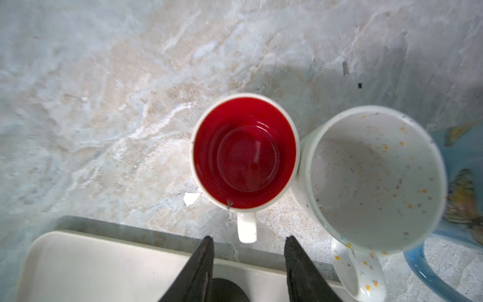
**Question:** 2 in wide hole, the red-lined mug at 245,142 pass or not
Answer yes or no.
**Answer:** no

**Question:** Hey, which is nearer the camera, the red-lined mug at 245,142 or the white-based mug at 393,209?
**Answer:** It's the white-based mug.

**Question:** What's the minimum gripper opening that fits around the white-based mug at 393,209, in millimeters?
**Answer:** Around 91 mm across.

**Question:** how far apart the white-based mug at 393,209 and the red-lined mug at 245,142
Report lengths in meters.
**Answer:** The distance is about 0.144 m.

